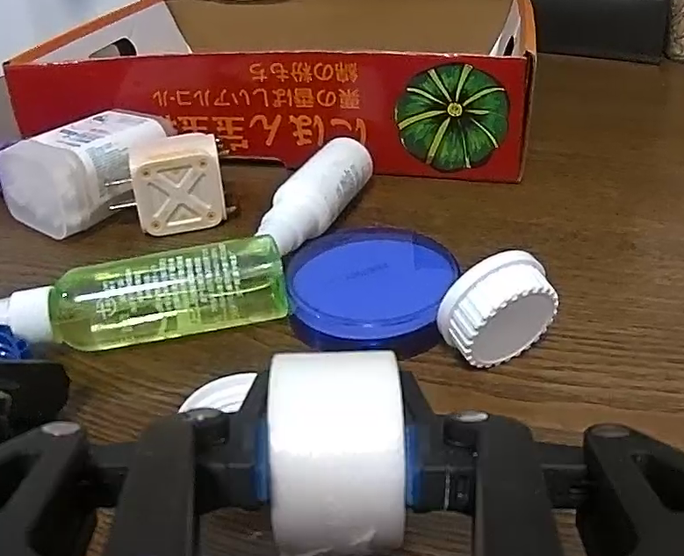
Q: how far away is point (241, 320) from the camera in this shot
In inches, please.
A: 9.8 in.
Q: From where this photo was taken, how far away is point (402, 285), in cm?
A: 24.6 cm.
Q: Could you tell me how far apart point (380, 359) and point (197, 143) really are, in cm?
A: 21.6 cm.
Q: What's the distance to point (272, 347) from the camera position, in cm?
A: 24.1 cm.
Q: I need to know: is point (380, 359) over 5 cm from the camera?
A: Yes.
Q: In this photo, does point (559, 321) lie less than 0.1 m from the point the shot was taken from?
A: No.
